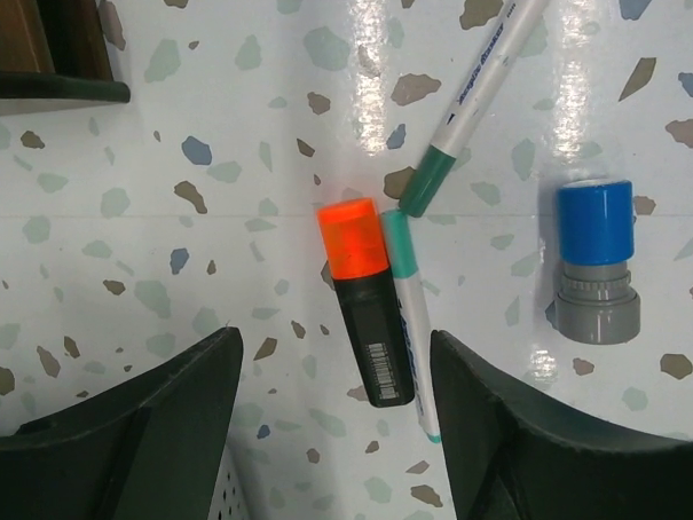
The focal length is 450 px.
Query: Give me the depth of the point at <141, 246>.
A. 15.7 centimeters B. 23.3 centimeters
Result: B
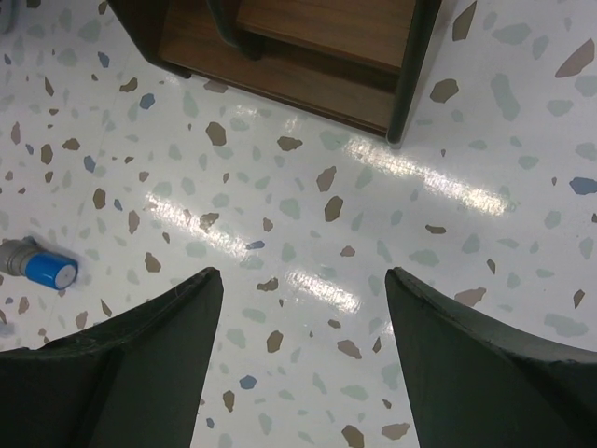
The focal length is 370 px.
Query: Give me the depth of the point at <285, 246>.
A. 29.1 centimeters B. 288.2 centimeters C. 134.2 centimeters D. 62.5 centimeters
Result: A
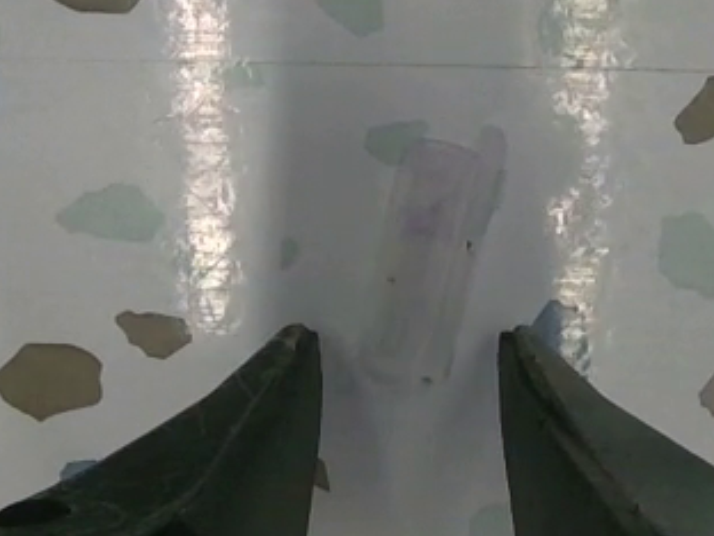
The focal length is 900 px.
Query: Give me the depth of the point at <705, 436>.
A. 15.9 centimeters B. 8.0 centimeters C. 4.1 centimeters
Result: A
